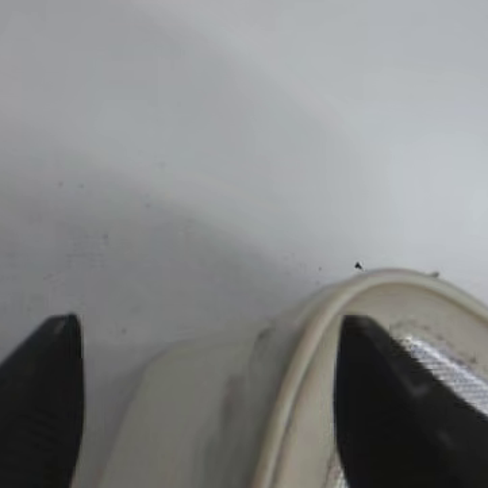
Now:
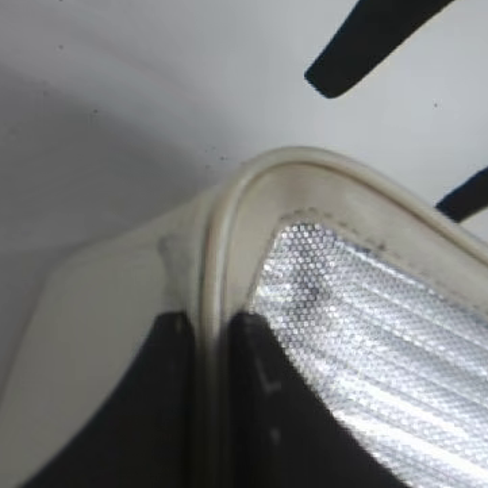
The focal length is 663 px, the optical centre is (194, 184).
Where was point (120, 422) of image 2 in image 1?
on the gripper
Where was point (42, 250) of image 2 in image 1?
[135, 344]
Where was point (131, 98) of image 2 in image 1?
[217, 209]
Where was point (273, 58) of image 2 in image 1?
[346, 174]
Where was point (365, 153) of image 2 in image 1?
[435, 262]
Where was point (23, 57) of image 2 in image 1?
[126, 174]
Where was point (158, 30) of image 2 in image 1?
[242, 149]
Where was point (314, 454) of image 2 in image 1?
on the gripper
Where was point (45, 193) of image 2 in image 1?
[140, 293]
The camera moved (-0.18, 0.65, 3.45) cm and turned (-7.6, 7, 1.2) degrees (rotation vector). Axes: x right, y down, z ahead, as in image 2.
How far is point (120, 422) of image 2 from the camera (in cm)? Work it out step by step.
Same point in image 1: it moves with the camera, so can't triangulate
Estimated depth ≈ 8.2 cm
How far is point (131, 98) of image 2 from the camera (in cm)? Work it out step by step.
Same point in image 1: (217, 209)
Lens distortion: small
Without the rotation = (217, 209) rotated by (7.6, -7, -1.2) degrees = (135, 121)
Shift in y = 121 − 98 = 23 px
Pixels from centre = 121 − 184 = -63 px
Depth = (focal length × move down − pixels from centre × move ahead) ÷ shift = (663 × 0.65 − (-63) × 3.45) ÷ 23 = (430.95 − (-217.35)) ÷ 23 = 648.3 ÷ 23 = 28.2 cm
